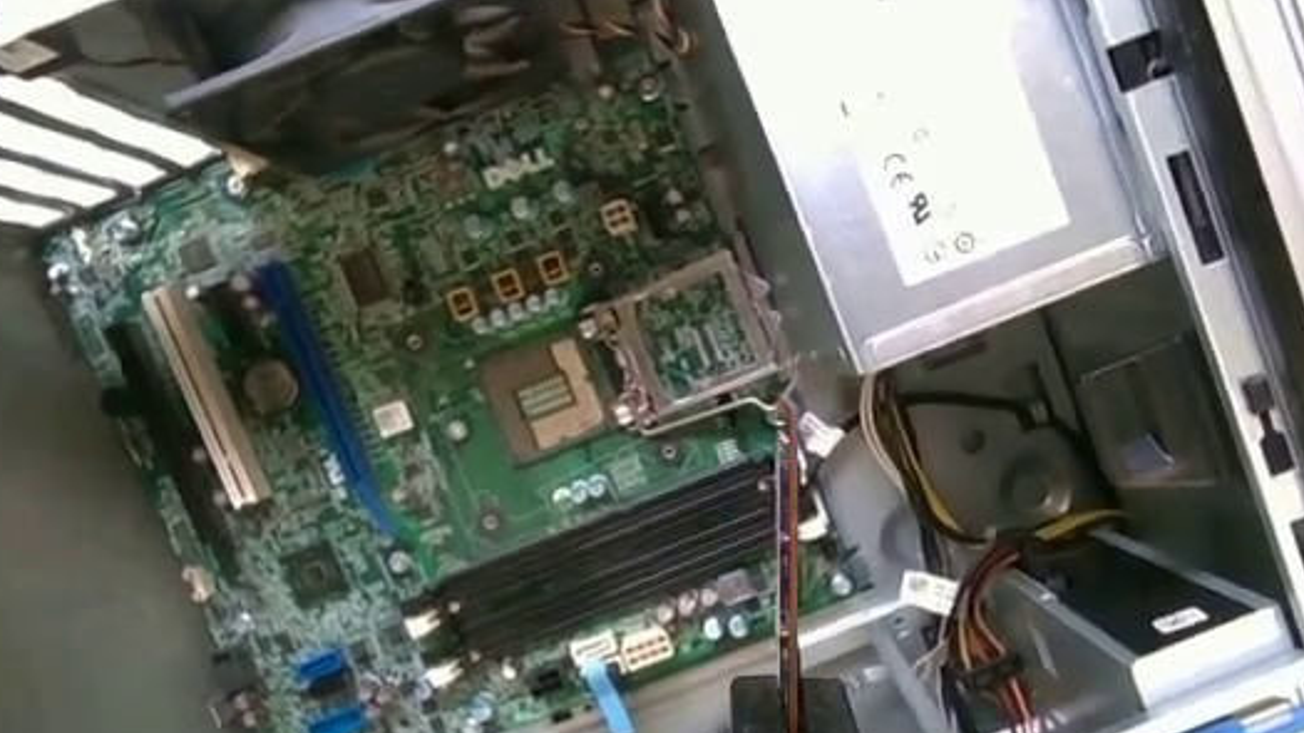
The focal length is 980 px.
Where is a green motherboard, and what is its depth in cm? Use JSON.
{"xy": [483, 356], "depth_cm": 37.6}
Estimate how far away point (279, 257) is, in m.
0.371
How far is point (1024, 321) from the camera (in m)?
0.388
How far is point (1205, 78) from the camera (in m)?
0.220
